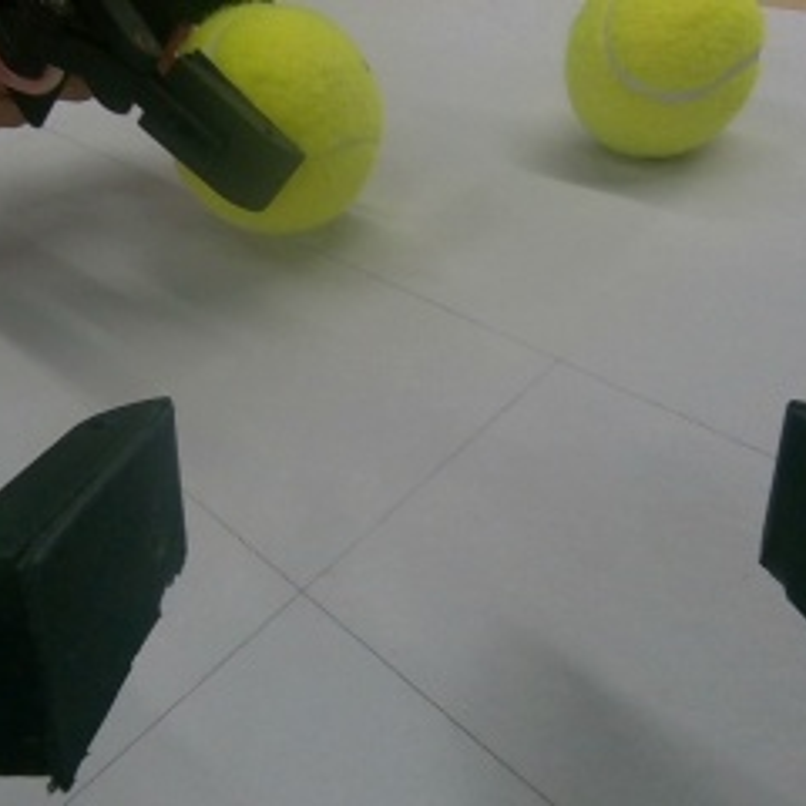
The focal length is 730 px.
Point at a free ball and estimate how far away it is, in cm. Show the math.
Location: (666, 65)
Edges: (565, 78), (757, 78)
Span in the image = 757 − 565 = 192 px
Real span ≈ 6.2 cm
Depth = focal length × real span / span in the image = 730 × 6.2 / 192 = 23.6 cm
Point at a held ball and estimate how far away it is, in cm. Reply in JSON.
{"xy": [307, 102], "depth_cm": 20.3}
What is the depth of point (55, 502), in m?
0.07
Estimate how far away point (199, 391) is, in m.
0.20
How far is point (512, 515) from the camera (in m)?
0.16
